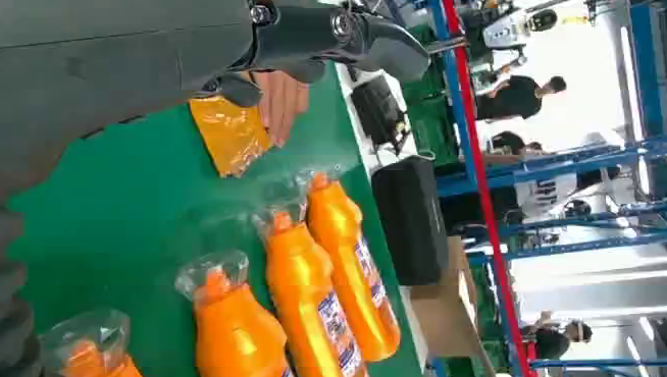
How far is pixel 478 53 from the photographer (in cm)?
410.0

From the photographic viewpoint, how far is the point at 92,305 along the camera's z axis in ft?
0.960

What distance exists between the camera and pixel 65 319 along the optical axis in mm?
270

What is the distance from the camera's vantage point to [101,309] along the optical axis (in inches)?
11.74

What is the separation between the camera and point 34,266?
0.863ft
